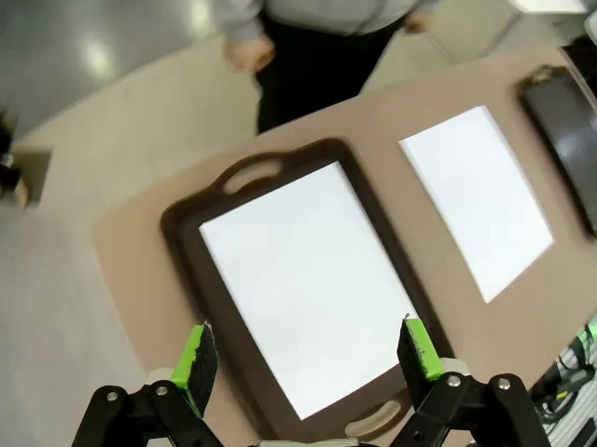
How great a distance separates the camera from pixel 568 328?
0.477 m

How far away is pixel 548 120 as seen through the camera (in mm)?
562

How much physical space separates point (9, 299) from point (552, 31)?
397.6 cm

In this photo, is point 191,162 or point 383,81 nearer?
point 191,162

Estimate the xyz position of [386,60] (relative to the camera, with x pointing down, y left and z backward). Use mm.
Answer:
(-904, -483, -1637)

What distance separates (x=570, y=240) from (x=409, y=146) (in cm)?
39.8

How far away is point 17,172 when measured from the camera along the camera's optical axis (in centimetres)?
116.4

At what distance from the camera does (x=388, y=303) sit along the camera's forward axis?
44.8 centimetres

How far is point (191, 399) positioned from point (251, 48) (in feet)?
1.962

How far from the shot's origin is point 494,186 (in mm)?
514

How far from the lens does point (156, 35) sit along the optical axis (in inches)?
60.08

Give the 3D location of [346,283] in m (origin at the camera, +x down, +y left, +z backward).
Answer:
(0.077, -0.066, -0.448)

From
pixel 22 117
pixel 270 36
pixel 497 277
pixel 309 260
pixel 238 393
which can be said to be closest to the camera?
pixel 238 393

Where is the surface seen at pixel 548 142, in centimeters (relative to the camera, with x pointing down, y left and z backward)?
(-17.4, -51.6, -54.3)

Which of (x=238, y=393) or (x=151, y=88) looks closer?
(x=238, y=393)

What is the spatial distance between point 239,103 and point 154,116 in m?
0.409

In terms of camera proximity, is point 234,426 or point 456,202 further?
point 456,202

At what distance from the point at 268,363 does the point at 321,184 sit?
0.255m

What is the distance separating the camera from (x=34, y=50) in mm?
1437

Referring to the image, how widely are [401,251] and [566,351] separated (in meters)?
0.622

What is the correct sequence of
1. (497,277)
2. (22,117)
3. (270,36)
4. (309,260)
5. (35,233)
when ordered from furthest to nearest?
1. (22,117)
2. (35,233)
3. (270,36)
4. (497,277)
5. (309,260)

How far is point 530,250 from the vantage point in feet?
1.635

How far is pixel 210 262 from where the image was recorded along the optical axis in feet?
1.427
